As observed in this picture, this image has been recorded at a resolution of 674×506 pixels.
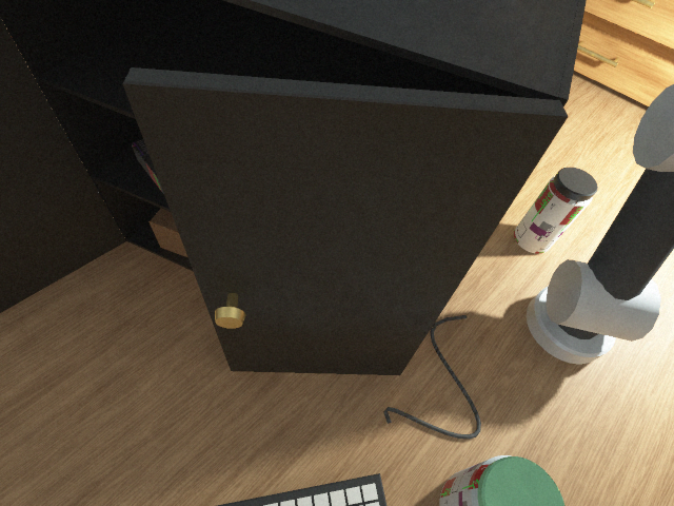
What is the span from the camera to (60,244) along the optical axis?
0.575 meters

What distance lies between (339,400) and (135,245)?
1.336 ft

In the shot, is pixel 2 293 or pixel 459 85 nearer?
pixel 459 85

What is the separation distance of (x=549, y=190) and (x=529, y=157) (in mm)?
443

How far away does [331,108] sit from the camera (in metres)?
0.217

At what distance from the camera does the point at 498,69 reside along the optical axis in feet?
0.794

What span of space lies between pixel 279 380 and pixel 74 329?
0.298 m

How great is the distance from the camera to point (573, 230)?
0.763m

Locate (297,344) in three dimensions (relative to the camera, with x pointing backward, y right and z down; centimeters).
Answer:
(-47.9, -4.6, 10.7)

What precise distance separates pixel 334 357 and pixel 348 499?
15.8cm

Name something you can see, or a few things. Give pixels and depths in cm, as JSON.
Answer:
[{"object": "jar", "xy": [555, 209], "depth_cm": 63.2}]

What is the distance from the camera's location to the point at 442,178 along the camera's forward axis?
26.0cm

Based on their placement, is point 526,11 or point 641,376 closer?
point 526,11

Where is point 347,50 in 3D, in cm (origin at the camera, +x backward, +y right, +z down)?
(-50.9, 1.2, -25.2)

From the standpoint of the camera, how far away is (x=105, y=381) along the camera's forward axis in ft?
1.764

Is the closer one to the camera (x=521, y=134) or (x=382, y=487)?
(x=521, y=134)

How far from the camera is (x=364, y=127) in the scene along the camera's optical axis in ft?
0.745

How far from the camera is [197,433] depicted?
51.1 cm
